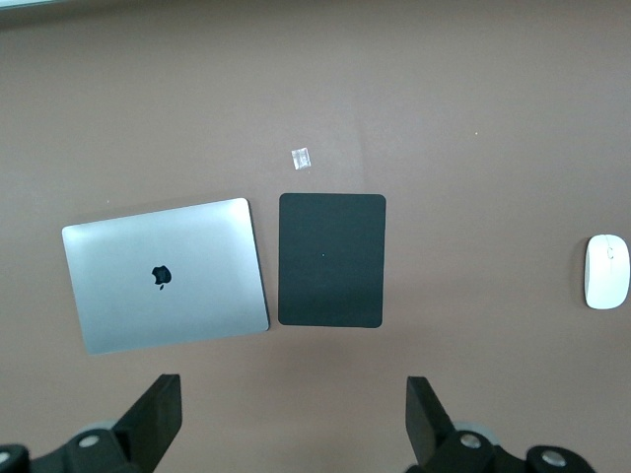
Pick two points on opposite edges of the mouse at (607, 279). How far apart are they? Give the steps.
Real size ≈ 11.1 cm
Endpoints: (607, 235), (607, 308)
Apparent size = 308 − 235 = 73 px
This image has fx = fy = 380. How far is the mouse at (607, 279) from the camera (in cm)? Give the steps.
Distance = focal length × real size / apparent size = 380 × 11.1 / 73 = 57.8 cm
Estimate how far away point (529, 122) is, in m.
0.561
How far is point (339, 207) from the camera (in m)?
0.584
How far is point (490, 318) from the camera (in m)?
0.589
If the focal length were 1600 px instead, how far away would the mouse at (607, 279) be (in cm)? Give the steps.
Distance = focal length × real size / apparent size = 1600 × 11.1 / 73 = 243.3 cm
